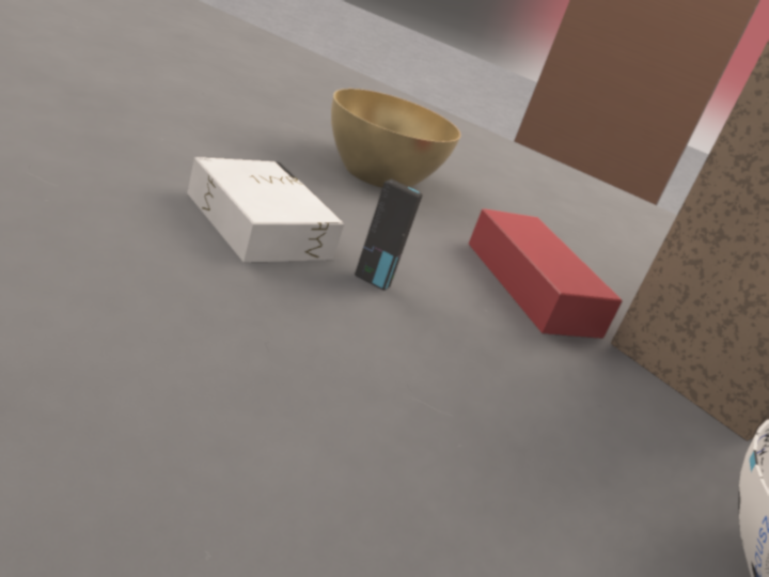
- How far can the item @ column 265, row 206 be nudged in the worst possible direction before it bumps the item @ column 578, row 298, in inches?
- 4.3 inches
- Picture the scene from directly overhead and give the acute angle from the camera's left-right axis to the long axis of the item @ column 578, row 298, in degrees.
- 71°
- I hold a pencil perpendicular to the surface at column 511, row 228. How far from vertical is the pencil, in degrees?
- 0°
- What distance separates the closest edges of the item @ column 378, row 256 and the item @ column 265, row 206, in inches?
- 0.6 inches
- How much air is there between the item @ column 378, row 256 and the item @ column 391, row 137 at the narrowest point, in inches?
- 4.7 inches
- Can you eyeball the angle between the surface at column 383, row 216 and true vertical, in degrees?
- 0°
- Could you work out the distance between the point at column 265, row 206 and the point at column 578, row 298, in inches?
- 7.0 inches
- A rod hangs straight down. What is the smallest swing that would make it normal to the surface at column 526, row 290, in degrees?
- 90°
